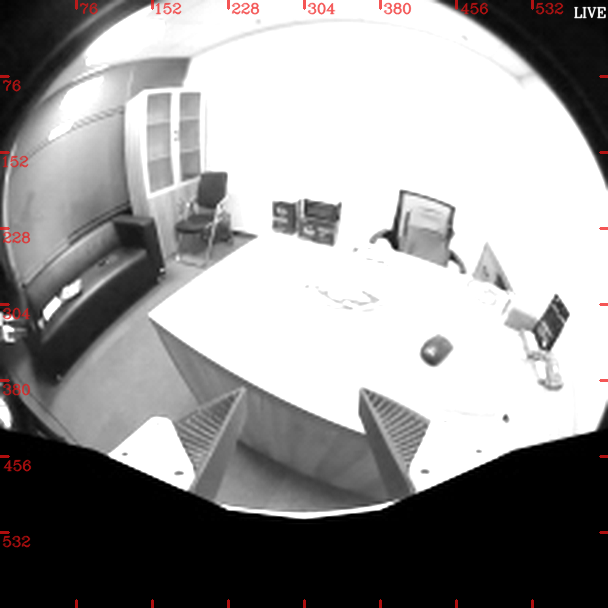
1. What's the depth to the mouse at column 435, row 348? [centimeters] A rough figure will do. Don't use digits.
Forty-eight centimetres.
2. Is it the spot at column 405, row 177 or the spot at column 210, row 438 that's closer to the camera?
The spot at column 210, row 438.
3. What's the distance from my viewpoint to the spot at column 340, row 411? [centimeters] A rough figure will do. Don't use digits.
Forty centimetres.
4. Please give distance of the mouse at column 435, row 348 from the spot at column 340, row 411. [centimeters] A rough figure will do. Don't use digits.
Twenty-six centimetres.
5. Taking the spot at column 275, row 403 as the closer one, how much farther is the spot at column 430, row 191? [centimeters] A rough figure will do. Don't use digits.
One hundred eleven centimetres.
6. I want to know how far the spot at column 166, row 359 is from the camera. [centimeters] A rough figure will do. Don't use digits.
One hundred twenty-seven centimetres.
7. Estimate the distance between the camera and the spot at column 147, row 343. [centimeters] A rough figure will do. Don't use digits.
One hundred thirty-five centimetres.
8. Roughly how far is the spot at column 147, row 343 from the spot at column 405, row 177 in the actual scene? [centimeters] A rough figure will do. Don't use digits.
Two hundred twenty-nine centimetres.
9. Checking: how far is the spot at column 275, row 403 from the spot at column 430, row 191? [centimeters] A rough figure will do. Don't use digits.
One hundred eighty-nine centimetres.
